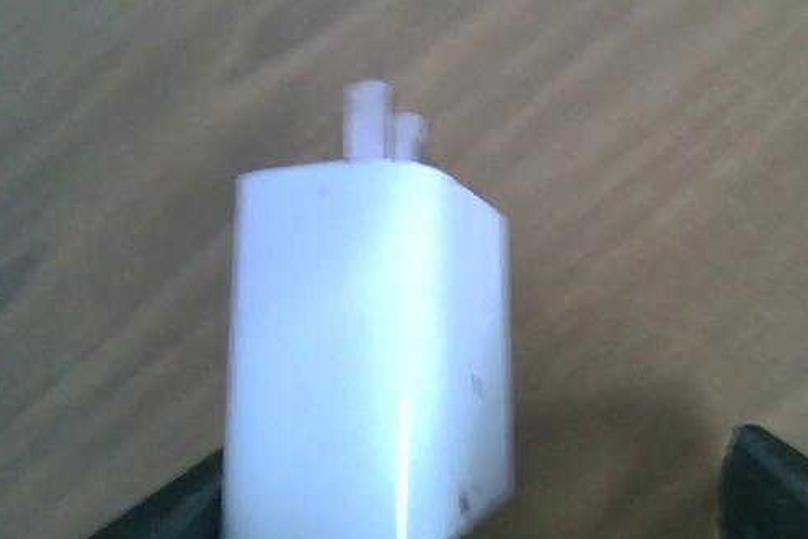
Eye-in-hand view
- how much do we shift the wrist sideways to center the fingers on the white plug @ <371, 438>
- It comes to 1.4 cm left.
